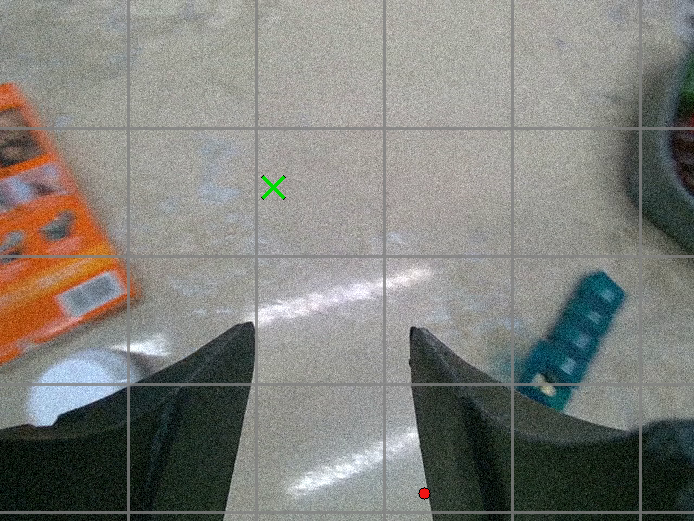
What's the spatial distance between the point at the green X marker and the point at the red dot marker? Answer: 10.8 in
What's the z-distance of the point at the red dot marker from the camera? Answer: 13.0 in
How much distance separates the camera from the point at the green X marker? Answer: 13.9 in
